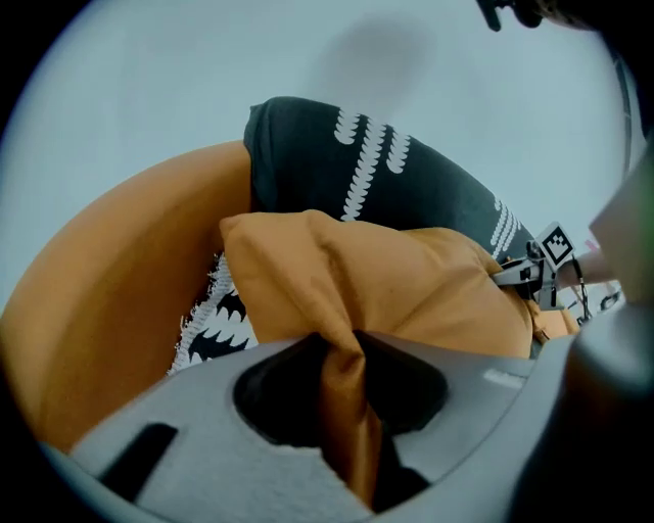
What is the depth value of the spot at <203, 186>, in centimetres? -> Somewhere near 16.2 cm.
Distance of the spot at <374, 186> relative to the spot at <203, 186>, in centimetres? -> It's about 33.0 cm.
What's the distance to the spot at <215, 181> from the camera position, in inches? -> 7.1 in.
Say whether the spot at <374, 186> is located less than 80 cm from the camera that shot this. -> Yes
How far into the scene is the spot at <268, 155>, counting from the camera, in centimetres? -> Maybe 27.5 cm.
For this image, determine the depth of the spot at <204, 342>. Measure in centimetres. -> Depth: 13.6 cm.
